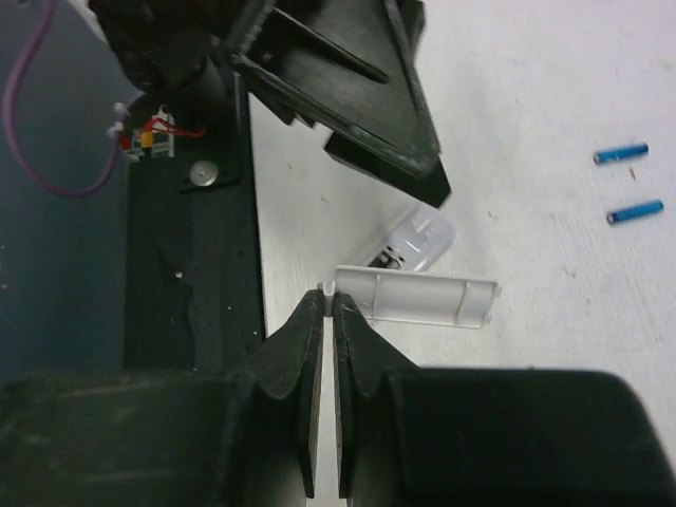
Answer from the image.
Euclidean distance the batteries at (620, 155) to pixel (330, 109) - 13 inches
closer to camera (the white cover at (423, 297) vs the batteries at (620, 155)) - The white cover
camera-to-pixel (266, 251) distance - 16 inches
